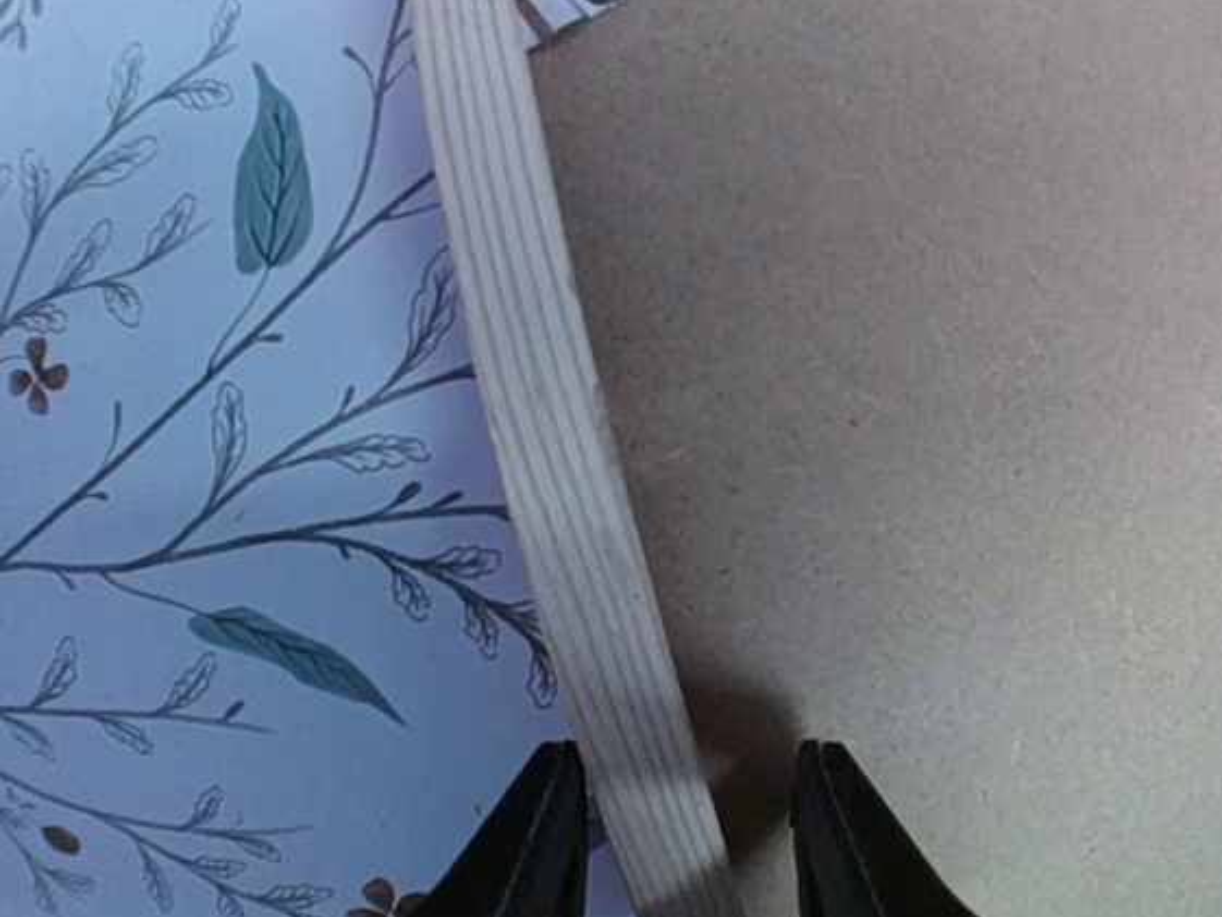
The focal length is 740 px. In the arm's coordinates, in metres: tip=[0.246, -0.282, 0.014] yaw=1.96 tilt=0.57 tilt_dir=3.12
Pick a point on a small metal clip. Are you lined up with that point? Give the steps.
Small metal clip: at (554, 7)
Going straight down, the gripper lands at: (693, 774)
Gap right in the picture ~ -0.020 m
Gap up in the picture ~ 0.112 m
Picture right, in the arm's axes = (cos(yaw), sin(yaw)) = (cos(1.96), sin(1.96)) = (-0.379, 0.925)
Picture up, in the arm's axes = (-sin(yaw), cos(yaw)) = (-0.925, -0.379)
Move = gap right * picture right + gap up * picture up = -0.020 * (-0.379, 0.925) + 0.112 * (-0.925, -0.379) = (-0.096, -0.061) m
New position = tip + move = (0.246, -0.282) + (-0.096, -0.061) = (0.150, -0.343) m
Distance to move = sqrt((-0.096)**2 + (-0.061)**2) = 0.114 m
Lined up (within 0.02 m)? 0.114 >= 0.02, so no
